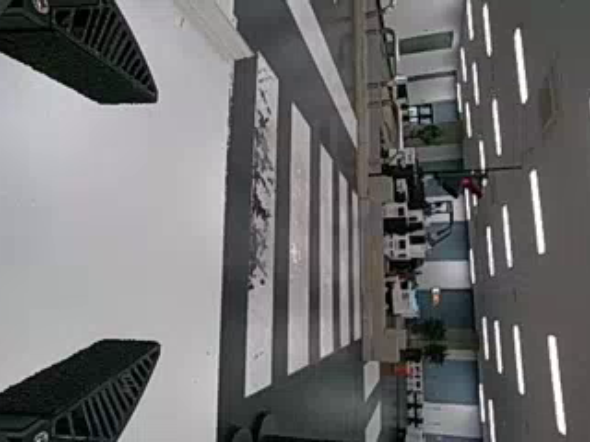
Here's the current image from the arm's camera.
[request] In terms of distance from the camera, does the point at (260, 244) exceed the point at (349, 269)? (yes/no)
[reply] no
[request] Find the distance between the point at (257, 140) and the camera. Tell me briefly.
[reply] Roughly 2.68 meters.
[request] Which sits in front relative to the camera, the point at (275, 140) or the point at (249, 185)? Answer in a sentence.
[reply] The point at (249, 185) sits closer.
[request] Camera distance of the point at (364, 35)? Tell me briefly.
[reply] Estimated at 6.97 meters.
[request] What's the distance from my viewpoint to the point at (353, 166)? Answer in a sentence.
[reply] I'd say 6.31 meters.
